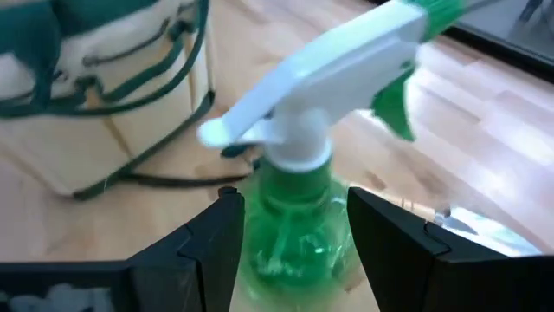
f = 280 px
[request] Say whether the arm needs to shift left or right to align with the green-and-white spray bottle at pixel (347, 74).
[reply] Right!
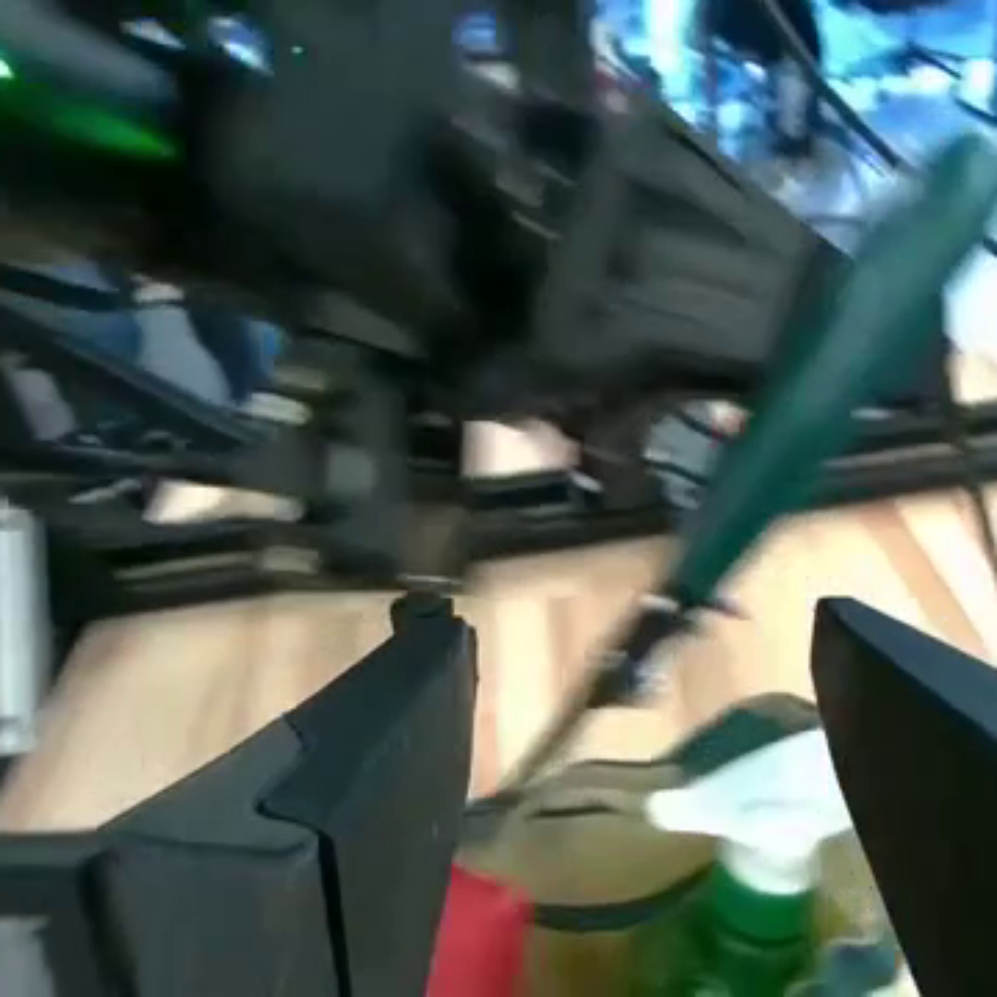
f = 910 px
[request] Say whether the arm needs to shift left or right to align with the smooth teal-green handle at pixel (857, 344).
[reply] Right!
